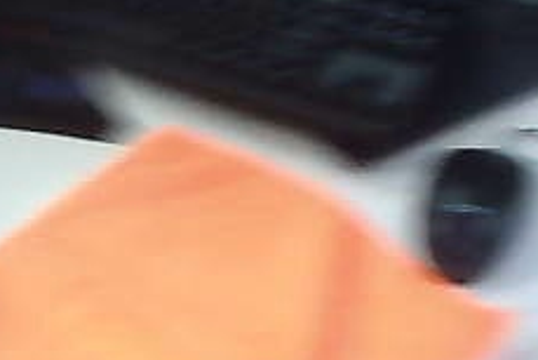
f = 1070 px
Q: Does the black mouse measure less than 7.6 centimeters from side to side?
A: Yes
B: No
A: A
